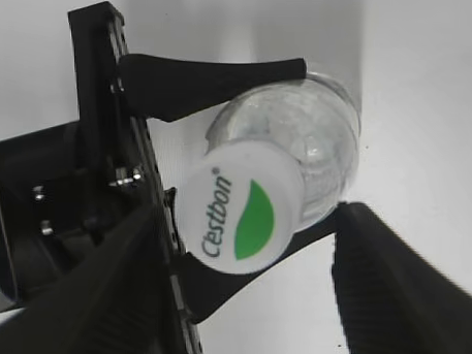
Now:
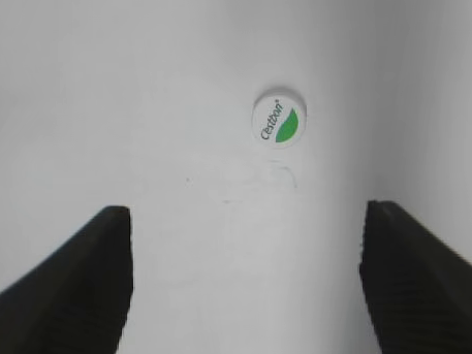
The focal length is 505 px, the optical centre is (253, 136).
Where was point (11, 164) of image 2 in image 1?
[461, 141]
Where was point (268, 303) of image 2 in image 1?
out of view
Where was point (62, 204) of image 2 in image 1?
out of view
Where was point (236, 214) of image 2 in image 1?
out of view
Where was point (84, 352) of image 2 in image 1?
on the gripper
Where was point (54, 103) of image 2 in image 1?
out of view
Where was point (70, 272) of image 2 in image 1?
on the gripper
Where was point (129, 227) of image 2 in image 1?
on the gripper
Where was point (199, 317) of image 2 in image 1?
out of view
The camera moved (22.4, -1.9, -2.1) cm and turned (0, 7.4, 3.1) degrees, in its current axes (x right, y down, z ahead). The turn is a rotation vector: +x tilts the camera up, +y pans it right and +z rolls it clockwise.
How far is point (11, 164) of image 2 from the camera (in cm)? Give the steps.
Same point in image 1: (461, 141)
Lens distortion: small
With the camera's turn undone = (461, 141) rotated by (0, -7.4, -3.1) degrees = (388, 132)
Shift in x = 388 - 11 = 377 px
Pixels from centre = 388 - 253 = 135 px
Depth = (focal length * move right - pixels from centre * move ahead) / shift = (505 * 22.4 - 135 * (-2.1)) / 377 = (11312 - (-283.5)) / 377 = 11595.5 / 377 = 30.8 cm
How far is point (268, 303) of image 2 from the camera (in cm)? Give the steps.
Same point in image 1: out of view, so can't triangulate
Depth: about 31.1 cm
